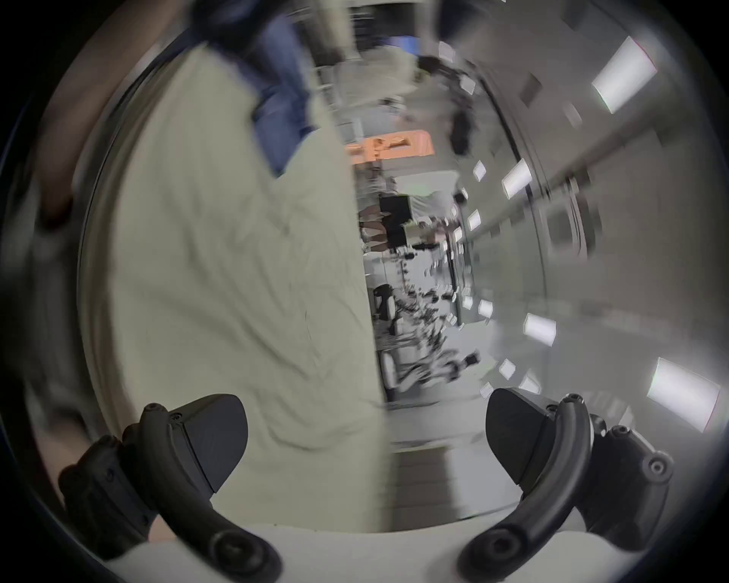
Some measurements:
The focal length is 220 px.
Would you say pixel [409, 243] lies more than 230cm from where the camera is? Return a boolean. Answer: true
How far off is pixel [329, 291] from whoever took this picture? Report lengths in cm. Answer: approximately 52.3cm
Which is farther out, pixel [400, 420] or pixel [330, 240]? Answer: pixel [400, 420]
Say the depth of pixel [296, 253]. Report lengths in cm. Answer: approximately 39.0cm
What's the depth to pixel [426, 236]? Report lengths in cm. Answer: approximately 305.0cm
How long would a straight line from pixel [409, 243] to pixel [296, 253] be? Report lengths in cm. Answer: approximately 293.4cm
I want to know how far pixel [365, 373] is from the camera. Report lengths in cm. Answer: approximately 71.6cm
